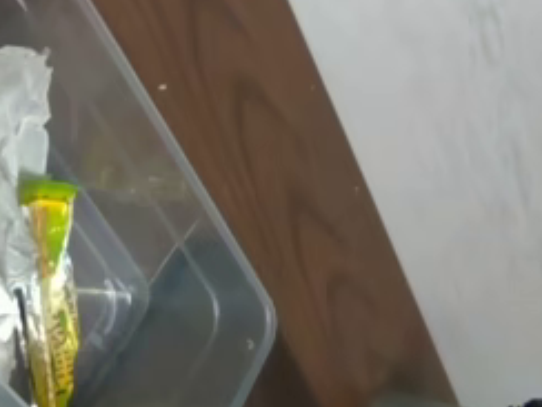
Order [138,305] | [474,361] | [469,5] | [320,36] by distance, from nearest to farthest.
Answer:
[138,305] → [469,5] → [320,36] → [474,361]

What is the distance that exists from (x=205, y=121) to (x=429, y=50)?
19.1cm

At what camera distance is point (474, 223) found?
66.8 cm

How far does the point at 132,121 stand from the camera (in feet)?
1.030

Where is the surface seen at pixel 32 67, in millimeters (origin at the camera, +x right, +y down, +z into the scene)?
(-105, -59, 305)

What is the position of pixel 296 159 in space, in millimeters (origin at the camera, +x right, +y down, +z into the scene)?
(19, -36, 592)

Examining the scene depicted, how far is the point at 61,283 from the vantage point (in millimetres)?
374

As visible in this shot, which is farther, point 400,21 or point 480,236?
point 480,236

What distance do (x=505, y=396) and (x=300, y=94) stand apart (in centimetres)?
43.7

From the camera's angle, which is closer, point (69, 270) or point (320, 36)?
point (69, 270)

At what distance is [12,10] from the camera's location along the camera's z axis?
0.974 feet

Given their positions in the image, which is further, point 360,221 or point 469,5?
point 360,221

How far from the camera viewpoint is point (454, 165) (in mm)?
634

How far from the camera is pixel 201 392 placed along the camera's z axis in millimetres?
374

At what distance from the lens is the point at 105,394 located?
0.405 metres

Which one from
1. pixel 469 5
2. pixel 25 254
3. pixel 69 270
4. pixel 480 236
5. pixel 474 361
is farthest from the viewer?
pixel 474 361

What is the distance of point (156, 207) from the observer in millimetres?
364

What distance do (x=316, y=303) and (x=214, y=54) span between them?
23.1 centimetres

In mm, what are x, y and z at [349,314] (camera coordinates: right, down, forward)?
(68, 99, 660)

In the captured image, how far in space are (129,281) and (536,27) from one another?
33.1 cm

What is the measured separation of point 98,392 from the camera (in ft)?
1.331

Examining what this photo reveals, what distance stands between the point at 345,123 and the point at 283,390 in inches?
9.35

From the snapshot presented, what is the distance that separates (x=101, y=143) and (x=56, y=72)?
47 millimetres
